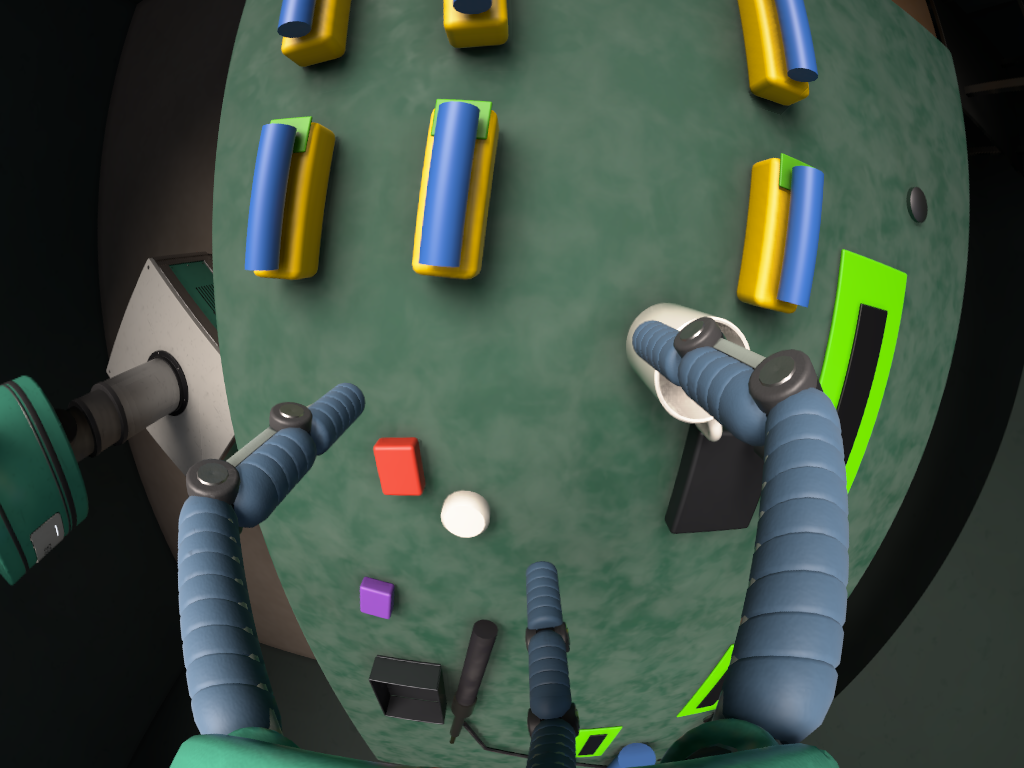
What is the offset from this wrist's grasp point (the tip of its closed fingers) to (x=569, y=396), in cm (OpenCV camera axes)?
(5.0, -1.7, 18.1)

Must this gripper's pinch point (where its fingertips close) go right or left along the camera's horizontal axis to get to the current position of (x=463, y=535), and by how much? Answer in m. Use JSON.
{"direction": "left", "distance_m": 0.048}

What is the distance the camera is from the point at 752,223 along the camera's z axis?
0.277 metres

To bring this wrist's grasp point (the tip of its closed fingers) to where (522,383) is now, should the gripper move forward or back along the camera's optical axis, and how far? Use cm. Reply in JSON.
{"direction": "forward", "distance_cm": 17.7}

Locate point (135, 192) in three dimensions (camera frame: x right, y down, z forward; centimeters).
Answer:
(-147.1, -74.8, 92.5)

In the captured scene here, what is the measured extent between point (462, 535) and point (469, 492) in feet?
0.148

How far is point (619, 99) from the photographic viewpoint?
26.2cm

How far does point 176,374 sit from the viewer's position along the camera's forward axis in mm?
811

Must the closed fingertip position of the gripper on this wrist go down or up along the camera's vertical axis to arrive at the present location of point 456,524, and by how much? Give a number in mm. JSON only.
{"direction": "down", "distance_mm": 109}

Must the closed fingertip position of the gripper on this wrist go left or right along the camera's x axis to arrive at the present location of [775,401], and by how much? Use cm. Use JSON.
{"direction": "right", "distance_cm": 5.0}

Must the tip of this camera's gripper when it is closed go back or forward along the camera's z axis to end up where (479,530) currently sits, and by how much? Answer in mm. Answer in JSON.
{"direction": "forward", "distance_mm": 206}

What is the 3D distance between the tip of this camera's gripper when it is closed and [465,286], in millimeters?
189

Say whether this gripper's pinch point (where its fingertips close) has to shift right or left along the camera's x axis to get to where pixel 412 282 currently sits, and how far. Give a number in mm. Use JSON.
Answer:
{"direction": "left", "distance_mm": 82}

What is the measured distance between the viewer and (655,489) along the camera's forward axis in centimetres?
37.8

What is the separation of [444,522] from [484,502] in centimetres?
4.4

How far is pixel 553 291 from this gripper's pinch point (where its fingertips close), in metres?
0.186

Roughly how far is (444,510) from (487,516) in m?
0.042

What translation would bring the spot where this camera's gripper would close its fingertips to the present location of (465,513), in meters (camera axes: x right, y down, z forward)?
(-0.044, 0.095, 0.199)

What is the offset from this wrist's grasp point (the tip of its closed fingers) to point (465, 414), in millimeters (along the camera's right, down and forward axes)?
(-42, -1, 187)

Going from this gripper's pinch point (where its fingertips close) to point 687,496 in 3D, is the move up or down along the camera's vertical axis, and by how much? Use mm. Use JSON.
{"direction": "down", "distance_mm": 81}
